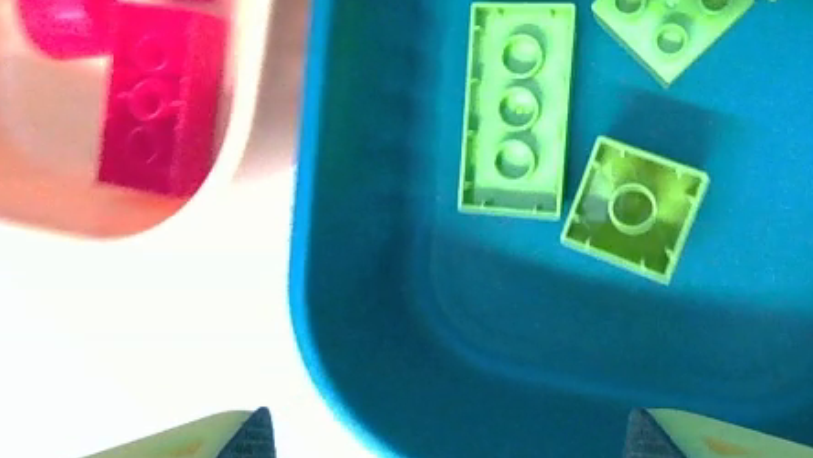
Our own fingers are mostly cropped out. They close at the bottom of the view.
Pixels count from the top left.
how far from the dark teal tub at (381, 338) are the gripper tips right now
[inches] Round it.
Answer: Around 5 inches, I'd say.
